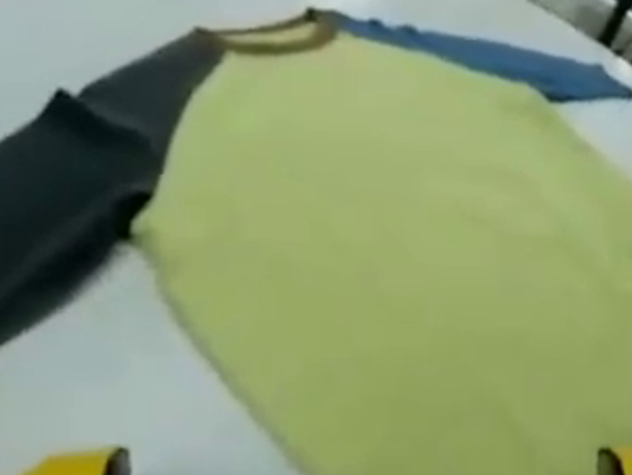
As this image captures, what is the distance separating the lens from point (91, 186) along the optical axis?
7.81 inches

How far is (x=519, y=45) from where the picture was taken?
497 millimetres

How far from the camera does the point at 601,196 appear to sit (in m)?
0.273

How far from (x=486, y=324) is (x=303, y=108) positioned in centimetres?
17.4

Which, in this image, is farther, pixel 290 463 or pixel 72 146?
pixel 72 146

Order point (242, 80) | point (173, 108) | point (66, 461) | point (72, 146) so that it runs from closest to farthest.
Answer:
1. point (66, 461)
2. point (72, 146)
3. point (173, 108)
4. point (242, 80)

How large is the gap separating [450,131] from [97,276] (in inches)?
9.28

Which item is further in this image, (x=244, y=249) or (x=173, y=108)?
(x=173, y=108)

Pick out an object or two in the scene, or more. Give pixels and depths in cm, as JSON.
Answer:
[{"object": "garment", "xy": [404, 255], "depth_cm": 20.5}]

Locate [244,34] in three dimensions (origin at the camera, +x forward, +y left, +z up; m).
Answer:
(0.346, 0.063, 0.170)

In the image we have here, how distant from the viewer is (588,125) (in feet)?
1.218

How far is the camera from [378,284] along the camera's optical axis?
0.623 feet

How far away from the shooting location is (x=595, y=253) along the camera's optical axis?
230mm

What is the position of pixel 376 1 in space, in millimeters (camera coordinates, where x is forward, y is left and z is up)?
(490, -68, 291)

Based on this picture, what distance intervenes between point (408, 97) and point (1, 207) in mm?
274

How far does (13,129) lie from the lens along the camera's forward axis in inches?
9.03

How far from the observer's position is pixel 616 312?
0.201 meters

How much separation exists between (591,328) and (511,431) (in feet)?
0.266
